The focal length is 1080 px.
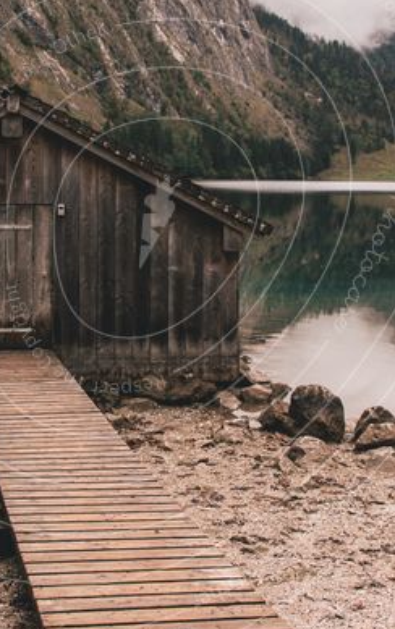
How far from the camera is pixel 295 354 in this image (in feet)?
105

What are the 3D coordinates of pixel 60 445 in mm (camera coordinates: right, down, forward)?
(-1859, 1777, 14675)

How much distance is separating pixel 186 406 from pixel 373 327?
17709 millimetres

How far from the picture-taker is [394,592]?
38.9 feet

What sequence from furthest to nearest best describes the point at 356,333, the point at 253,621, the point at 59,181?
the point at 356,333, the point at 59,181, the point at 253,621

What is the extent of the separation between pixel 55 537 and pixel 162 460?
713cm

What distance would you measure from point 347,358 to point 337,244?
131 feet

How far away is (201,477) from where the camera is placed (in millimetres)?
16770

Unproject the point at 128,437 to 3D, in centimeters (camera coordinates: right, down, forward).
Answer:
(-122, 218, 1919)

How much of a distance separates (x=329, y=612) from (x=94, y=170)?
40.0 ft

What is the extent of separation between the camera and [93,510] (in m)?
11.8

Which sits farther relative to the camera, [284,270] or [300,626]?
[284,270]

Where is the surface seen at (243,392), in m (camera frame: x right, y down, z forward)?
(0.96, 1.61, 22.63)

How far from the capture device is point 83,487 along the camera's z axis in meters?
12.6

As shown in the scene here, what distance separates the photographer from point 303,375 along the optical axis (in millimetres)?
28778

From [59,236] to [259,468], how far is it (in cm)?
673

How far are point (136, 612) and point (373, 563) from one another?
4562 mm

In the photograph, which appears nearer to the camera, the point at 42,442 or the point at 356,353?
the point at 42,442

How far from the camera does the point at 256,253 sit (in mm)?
61860

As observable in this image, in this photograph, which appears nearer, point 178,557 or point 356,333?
point 178,557

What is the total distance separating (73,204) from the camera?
21.3 meters

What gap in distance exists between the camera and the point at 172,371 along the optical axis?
22.3m

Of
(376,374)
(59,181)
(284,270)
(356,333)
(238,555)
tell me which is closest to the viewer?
(238,555)
